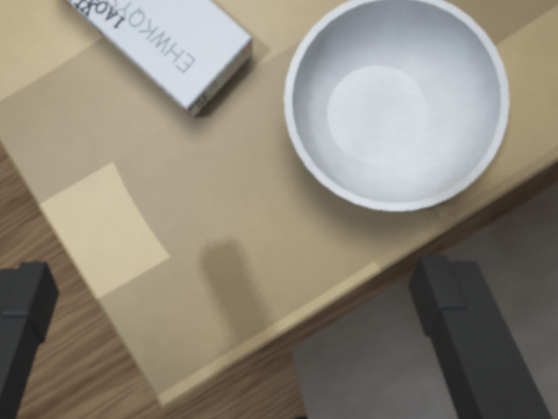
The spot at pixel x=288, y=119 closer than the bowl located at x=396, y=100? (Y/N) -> Y.
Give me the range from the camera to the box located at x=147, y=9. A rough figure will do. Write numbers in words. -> Twenty centimetres.
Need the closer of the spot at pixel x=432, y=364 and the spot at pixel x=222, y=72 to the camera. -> The spot at pixel x=222, y=72.
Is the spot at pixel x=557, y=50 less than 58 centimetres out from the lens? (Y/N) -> Y.
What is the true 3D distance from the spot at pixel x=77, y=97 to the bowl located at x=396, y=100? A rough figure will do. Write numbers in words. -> Fifteen centimetres.
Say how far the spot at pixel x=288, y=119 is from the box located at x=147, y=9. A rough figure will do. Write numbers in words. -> Eight centimetres.
